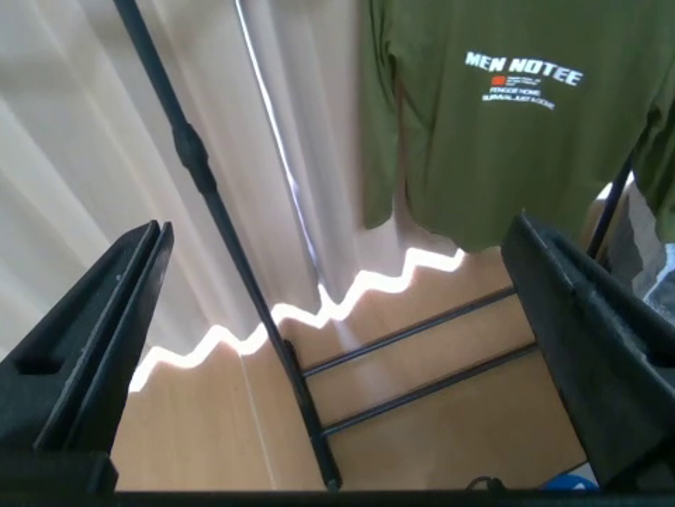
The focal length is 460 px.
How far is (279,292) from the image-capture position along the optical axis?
4.158ft

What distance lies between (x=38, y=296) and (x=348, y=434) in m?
0.789

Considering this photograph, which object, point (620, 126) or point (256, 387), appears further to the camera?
point (256, 387)

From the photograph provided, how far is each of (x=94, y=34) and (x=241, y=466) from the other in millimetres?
974

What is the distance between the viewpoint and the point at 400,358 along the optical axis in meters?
1.219

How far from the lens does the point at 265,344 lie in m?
1.300

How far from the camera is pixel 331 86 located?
85.7 centimetres

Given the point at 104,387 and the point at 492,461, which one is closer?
the point at 104,387

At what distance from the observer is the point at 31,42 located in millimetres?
629

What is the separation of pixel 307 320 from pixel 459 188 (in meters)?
0.678

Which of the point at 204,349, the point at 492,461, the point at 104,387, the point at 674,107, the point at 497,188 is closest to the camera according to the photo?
the point at 104,387

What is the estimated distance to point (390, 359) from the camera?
48.01 inches

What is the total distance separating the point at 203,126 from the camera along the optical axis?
2.780 feet

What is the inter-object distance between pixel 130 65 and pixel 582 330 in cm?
75.0

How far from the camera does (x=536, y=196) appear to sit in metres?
0.744

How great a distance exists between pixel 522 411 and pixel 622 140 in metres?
0.717

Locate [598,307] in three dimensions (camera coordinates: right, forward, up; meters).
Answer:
(0.065, 0.121, -0.014)

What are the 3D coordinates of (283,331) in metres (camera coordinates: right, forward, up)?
(-0.161, 1.316, -0.223)

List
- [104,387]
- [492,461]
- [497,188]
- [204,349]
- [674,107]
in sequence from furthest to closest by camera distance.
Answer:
[204,349]
[492,461]
[497,188]
[674,107]
[104,387]

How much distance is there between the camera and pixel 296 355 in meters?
1.269

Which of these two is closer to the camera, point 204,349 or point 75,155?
point 75,155

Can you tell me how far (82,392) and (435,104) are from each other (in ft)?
2.337

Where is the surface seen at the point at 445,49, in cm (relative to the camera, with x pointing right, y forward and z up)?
(14.5, 64.4, 28.0)
